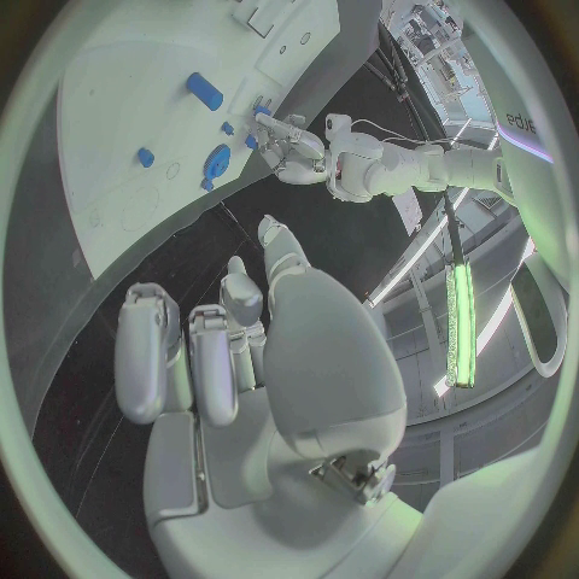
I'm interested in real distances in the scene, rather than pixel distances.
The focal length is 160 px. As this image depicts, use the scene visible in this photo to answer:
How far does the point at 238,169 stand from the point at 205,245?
0.57m

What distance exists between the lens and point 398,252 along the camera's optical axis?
1030 millimetres

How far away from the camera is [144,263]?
58.0 cm

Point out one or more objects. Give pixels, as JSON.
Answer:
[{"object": "board", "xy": [120, 181]}]

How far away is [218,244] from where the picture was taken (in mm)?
908

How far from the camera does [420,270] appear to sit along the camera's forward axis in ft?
7.84

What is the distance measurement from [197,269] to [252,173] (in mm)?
507

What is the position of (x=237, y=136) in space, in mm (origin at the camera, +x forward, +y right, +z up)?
(256, -92, 239)

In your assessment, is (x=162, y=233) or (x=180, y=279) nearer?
(x=162, y=233)

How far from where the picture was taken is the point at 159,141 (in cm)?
11.9

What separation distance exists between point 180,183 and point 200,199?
0.363 ft

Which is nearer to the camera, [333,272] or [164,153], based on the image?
[164,153]

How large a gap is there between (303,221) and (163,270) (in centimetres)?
82.3

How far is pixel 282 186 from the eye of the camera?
2.999 ft

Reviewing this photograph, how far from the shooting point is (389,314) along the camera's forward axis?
260.2 cm

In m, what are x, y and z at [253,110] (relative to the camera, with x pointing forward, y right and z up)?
(0.215, -0.053, 0.251)

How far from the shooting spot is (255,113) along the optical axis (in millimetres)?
218

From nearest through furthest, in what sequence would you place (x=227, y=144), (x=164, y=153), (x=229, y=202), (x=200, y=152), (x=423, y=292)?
(x=164, y=153) < (x=200, y=152) < (x=227, y=144) < (x=229, y=202) < (x=423, y=292)
